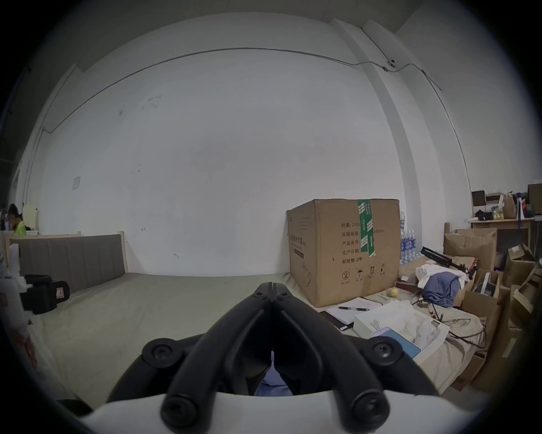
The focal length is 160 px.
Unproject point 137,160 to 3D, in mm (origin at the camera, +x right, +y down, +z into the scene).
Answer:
(-1301, -554, 1144)

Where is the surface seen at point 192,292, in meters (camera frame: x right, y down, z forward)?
(-0.470, 0.451, 0.825)

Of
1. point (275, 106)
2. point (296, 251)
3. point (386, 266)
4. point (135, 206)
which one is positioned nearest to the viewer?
point (386, 266)

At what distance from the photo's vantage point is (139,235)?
1.12 metres

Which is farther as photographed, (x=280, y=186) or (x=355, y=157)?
(x=355, y=157)

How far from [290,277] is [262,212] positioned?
0.54m

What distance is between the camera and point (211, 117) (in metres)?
1.25

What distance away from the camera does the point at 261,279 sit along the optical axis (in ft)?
3.61

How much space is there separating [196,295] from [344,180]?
1.48 m

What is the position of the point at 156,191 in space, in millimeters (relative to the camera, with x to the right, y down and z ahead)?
(-991, -221, 1163)

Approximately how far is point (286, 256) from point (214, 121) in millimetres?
1354

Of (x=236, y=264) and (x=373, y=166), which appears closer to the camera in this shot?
(x=236, y=264)

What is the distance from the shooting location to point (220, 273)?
119.6cm

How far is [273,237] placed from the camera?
126.2 cm

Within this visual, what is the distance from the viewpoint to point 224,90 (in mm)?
1275

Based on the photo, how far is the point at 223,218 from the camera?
1.23 m

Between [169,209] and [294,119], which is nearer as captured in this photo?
[169,209]

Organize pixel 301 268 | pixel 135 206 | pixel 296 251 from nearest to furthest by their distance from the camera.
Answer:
pixel 301 268, pixel 296 251, pixel 135 206

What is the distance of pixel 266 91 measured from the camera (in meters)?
1.32

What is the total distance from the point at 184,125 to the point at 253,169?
2.709 feet

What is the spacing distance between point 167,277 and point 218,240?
540 mm

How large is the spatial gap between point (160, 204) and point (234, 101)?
1.18 m

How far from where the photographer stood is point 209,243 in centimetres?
120.0
